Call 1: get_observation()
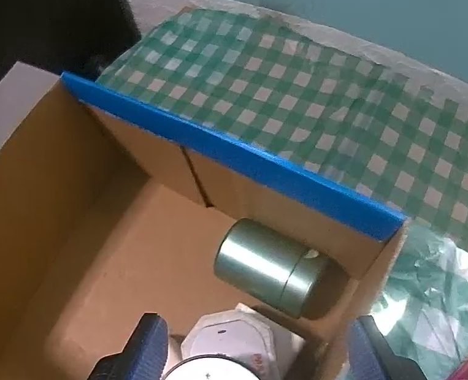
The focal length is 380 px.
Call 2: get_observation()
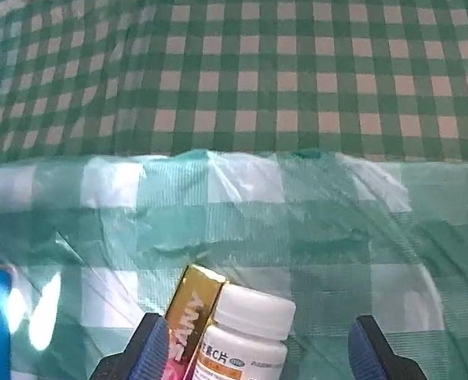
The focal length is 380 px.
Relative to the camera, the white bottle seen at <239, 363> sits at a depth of 0.12 m.
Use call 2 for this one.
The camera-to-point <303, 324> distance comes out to 0.15 m.
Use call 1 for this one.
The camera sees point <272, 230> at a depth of 0.23 m.
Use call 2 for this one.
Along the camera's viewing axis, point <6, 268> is 0.18 m out.
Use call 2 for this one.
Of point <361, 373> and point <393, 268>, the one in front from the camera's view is point <361, 373>.
